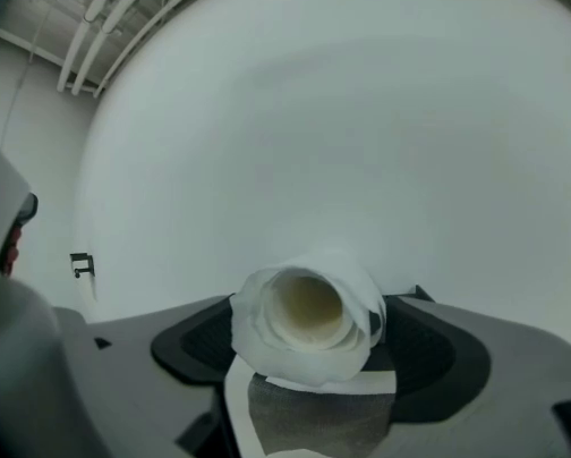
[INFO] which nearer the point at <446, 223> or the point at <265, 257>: The point at <446, 223>.
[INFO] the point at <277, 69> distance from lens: 21.5 cm.
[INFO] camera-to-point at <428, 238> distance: 14.4 cm.
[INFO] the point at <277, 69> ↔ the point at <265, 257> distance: 29.4 cm.
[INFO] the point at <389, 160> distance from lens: 15.8 cm.
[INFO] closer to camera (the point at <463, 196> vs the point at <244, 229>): The point at <463, 196>.
